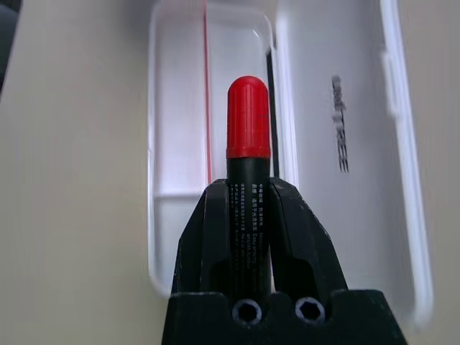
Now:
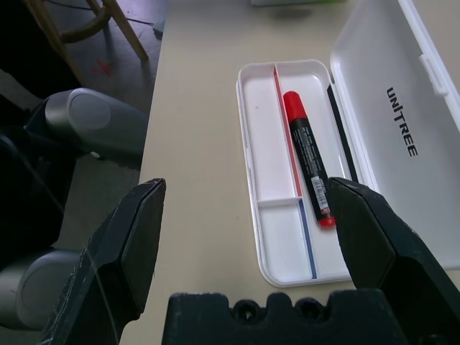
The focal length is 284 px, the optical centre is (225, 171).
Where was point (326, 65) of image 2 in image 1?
[271, 23]
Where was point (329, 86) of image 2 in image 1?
[269, 52]
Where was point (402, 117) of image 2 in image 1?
[341, 119]
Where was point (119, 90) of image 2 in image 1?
out of view
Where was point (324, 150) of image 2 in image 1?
hidden
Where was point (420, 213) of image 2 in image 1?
[334, 237]
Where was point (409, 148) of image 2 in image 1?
[341, 160]
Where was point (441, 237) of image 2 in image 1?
[348, 272]
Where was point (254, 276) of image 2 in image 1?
[142, 282]
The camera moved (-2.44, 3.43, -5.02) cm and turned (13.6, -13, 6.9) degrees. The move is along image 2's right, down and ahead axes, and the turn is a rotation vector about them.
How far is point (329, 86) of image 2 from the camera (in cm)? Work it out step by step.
In image 1: (269, 52)
Lens distortion: small
Without the rotation = (269, 52) rotated by (-13.6, 13, -6.9) degrees = (322, 113)
Parallax in y = 113 − 86 = 27 px
Pixels from centre = 113 − 171 = -58 px
Depth = (focal length × move down − pixels from centre × move ahead) ÷ parallax = (284 × 3.43 − (-58) × (-5.02)) ÷ 27 = (974.12 − 291.16) ÷ 27 = 682.96 ÷ 27 = 25.3 cm
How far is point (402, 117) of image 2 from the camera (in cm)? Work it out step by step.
In image 1: (341, 119)
Lens distortion: small
Without the rotation = (341, 119) rotated by (-13.6, 13, -6.9) degrees = (418, 166)
Parallax in y = 166 − 117 = 49 px
Pixels from centre = 166 − 171 = -5 px
Depth = (focal length × move down − pixels from centre × move ahead) ÷ parallax = (284 × 3.43 − (-5) × (-5.02)) ÷ 49 = (974.12 − 25.1) ÷ 49 = 949.02 ÷ 49 = 19.4 cm
